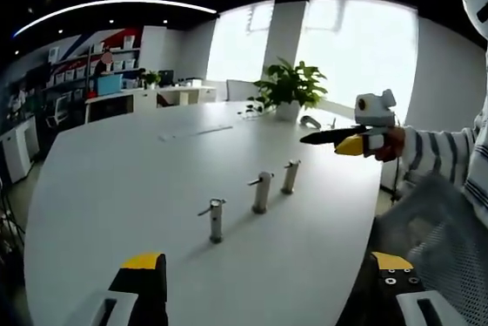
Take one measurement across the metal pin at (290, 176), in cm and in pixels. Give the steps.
True span ≈ 6.8 cm
Edges: (286, 194), (294, 160)
Apparent span = √((294 − 286)² + (194 − 160)²) = 35 px
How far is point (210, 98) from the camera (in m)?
3.069
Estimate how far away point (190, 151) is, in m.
0.458
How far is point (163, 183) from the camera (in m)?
0.315
